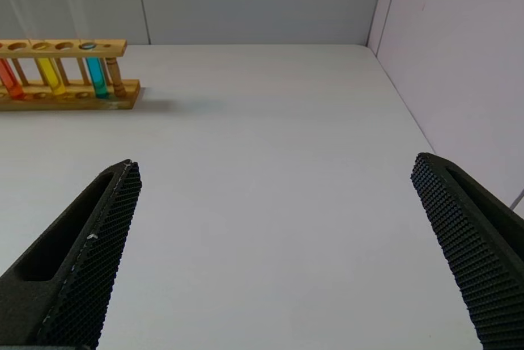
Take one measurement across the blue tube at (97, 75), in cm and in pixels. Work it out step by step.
True size ≈ 5.6 cm
Endpoints: (92, 57), (103, 98)
Apparent size = √((103 − 92)² + (98 − 57)²) = 42 px
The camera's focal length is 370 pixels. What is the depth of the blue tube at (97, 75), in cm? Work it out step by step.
Distance from the camera = focal length × true size ÷ apparent size = 370 × 5.6 ÷ 42 = 49.3 cm
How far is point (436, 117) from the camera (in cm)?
47.5
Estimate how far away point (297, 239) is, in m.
0.34
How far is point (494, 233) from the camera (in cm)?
8.7
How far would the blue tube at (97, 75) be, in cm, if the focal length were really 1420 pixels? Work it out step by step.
Distance from the camera = focal length × true size ÷ apparent size = 1420 × 5.6 ÷ 42 = 189.3 cm
